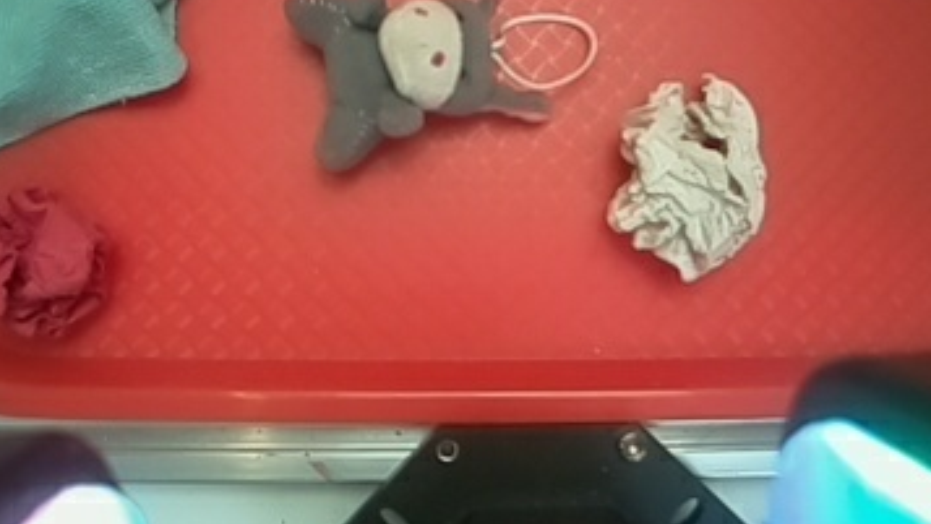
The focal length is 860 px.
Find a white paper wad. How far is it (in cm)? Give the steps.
Location: (694, 178)
Edges: (676, 270), (709, 77)
Size in pixels = √((709 - 676)² + (270 - 77)²) = 196 px
Actual size ≈ 6.4 cm
Depth = focal length · actual size / size in pixels = 860 · 6.4 / 196 = 28.1 cm
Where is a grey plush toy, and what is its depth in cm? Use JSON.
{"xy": [405, 61], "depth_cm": 25.5}
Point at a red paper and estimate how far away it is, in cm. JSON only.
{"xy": [27, 267], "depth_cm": 25.8}
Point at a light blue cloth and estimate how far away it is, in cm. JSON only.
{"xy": [58, 14], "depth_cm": 26.5}
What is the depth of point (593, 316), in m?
0.289
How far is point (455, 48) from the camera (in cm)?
25.9
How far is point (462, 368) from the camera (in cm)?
28.4
